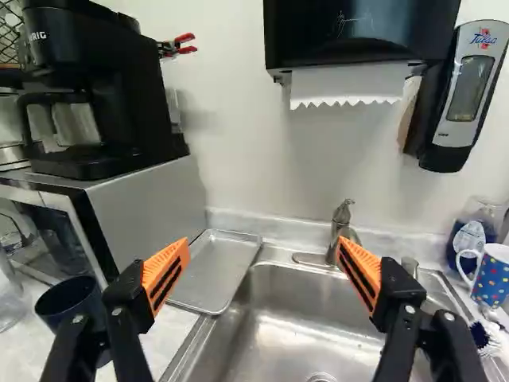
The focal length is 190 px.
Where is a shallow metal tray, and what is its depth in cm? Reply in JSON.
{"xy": [223, 255], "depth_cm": 65.3}
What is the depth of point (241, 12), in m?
0.50
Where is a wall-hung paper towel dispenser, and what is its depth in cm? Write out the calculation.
Pixel: (308, 32)
Edge pixels: (265, 42), (450, 42)
Span in pixels = 450 - 265 = 185 px
True span ≈ 29.0 cm
Depth = focal length * true span / span in pixels = 190 * 29.0 / 185 = 29.8 cm
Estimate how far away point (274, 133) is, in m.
0.60
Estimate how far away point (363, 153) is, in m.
0.56
